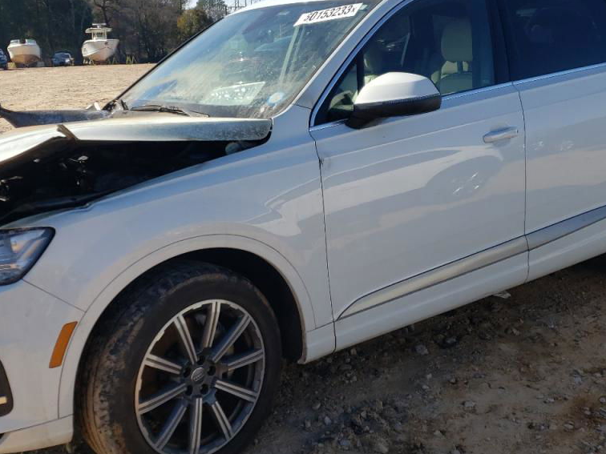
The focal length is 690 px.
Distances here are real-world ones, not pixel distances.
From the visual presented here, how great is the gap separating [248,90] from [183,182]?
0.81m

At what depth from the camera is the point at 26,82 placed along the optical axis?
28.8 metres

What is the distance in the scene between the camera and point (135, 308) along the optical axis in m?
2.41

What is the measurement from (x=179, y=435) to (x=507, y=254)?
1.82 metres

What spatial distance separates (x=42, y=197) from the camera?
2630mm

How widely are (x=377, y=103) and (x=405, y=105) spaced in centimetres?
11

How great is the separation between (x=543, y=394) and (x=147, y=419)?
1.85 meters

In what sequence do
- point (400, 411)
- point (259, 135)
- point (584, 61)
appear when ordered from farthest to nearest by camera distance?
1. point (584, 61)
2. point (400, 411)
3. point (259, 135)

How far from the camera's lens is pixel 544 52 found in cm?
368

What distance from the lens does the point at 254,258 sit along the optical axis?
2.78 metres

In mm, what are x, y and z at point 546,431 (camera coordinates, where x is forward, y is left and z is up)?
(3013, -1039, -872)

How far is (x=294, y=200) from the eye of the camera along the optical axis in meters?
2.73

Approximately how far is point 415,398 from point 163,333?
1360 mm

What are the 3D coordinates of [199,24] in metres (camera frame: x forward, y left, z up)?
(67.67, 10.31, 20.29)

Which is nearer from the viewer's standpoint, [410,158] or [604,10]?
[410,158]

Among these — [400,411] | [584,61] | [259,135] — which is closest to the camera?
[259,135]

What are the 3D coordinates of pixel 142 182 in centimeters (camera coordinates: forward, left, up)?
(252, 60, 16)

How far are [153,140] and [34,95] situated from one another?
66.0 ft

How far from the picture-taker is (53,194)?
2670mm

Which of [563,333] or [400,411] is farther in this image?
[563,333]

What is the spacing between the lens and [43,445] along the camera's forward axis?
2354 mm

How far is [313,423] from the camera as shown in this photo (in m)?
3.14

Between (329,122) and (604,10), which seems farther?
(604,10)
